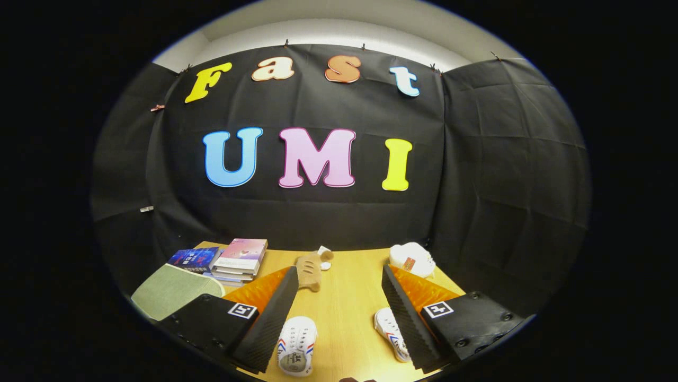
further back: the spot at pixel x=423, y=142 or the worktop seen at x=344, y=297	the spot at pixel x=423, y=142
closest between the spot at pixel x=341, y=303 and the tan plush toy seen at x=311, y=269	the spot at pixel x=341, y=303
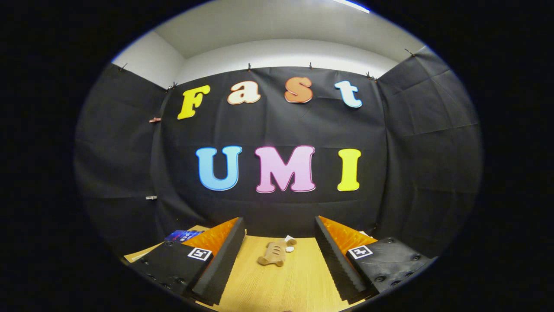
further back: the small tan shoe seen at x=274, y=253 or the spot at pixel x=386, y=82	the spot at pixel x=386, y=82
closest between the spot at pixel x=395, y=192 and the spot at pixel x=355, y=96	the spot at pixel x=395, y=192
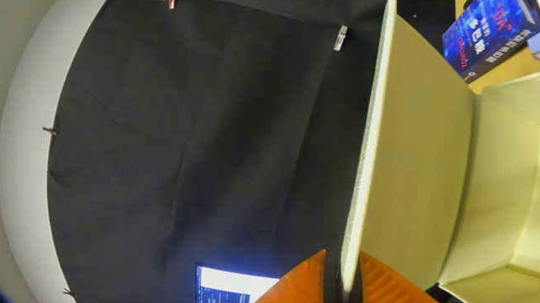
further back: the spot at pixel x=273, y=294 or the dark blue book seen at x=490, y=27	the dark blue book seen at x=490, y=27
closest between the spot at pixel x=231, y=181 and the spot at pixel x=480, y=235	the spot at pixel x=480, y=235
